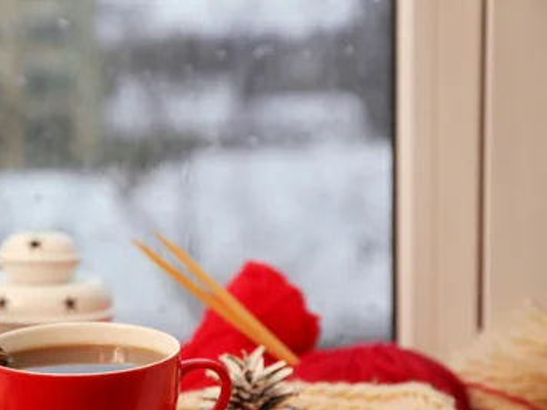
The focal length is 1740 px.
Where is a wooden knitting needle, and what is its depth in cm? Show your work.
Pixel: (220, 301)
Edge pixels: (134, 241), (297, 363)
Size in pixels = √((297 − 134)² + (363 − 241)²) = 204 px
Physical size ≈ 12.0 cm
Depth = focal length × physical size ÷ size in pixels = 1740 × 12.0 ÷ 204 = 102.4 cm
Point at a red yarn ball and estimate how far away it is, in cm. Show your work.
Pixel: (381, 369)
Edge pixels: (301, 358), (463, 383)
Size in pixels = √((463 − 301)² + (383 − 358)²) = 164 px
Physical size ≈ 9.5 cm
Depth = focal length × physical size ÷ size in pixels = 1740 × 9.5 ÷ 164 = 100.8 cm
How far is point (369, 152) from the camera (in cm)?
131.0
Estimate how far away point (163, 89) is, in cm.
128.3
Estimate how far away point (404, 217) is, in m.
1.295
